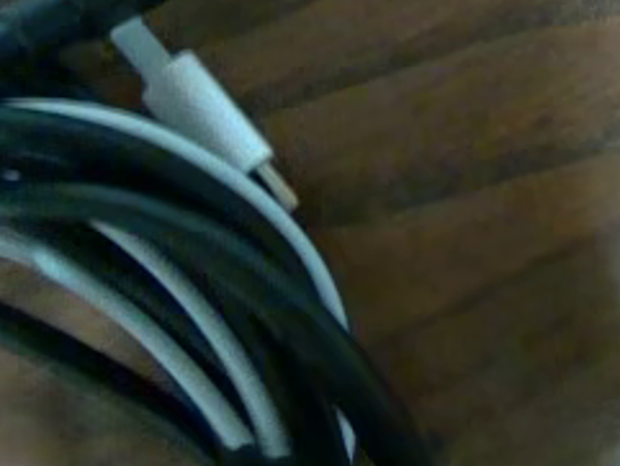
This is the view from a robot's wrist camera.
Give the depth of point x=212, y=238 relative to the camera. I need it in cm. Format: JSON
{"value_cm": 9.6}
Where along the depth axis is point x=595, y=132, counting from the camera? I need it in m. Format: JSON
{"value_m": 0.103}
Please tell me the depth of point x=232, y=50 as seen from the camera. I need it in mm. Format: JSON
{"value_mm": 113}
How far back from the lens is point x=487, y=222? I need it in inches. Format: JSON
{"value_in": 4.2}
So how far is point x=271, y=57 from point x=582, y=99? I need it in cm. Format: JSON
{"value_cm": 4.1}
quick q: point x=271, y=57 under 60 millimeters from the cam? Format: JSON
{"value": false}
